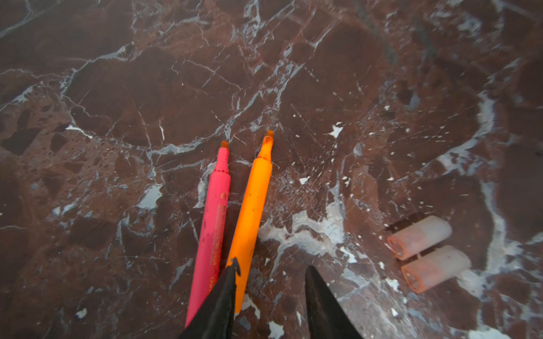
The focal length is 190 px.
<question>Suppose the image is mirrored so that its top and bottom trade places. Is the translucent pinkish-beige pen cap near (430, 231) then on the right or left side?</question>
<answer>Right</answer>
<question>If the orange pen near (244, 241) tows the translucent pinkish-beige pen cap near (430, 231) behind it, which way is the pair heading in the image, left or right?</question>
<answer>Left</answer>
